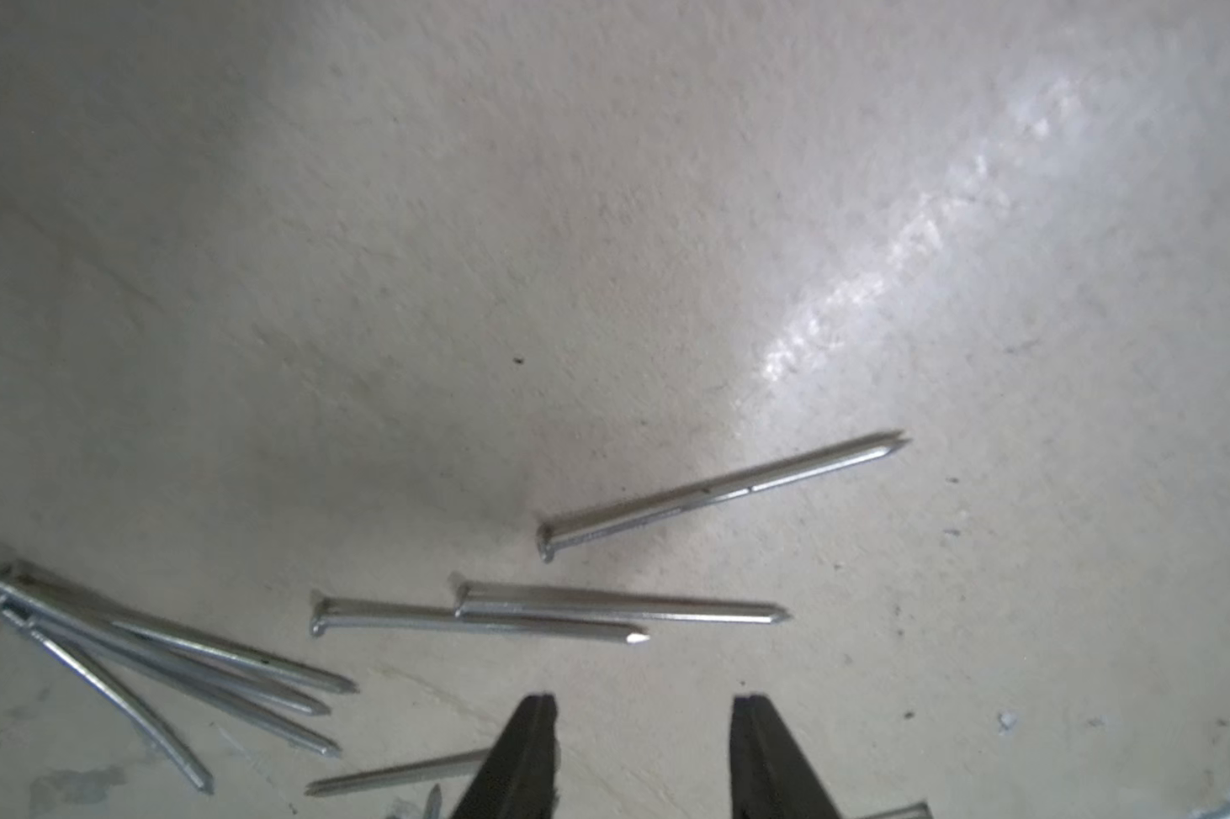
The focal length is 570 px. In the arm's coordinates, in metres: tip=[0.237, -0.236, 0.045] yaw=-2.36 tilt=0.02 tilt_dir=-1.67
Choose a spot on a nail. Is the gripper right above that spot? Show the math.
Nail: at (588, 525)
Where the gripper would land: (655, 584)
Offset right in the image ≈ -0.014 m
Offset up in the image ≈ 0.016 m
Image right, in the arm's axes = (cos(yaw), sin(yaw)) = (cos(-2.36), sin(-2.36)) = (-0.710, -0.704)
Image up, in the arm's axes = (-sin(yaw), cos(yaw)) = (0.704, -0.710)
Move = offset right × image right + offset up × image up = -0.014 × (-0.710, -0.704) + 0.016 × (0.704, -0.710) = (0.021, -0.002) m
New position = tip + move = (0.237, -0.236) + (0.021, -0.002) = (0.258, -0.238) m
Length of the move = √(0.021² + (-0.002)²) = 0.021 m
Lined up (within 0.02 m)? 0.021 ≥ 0.02, so no
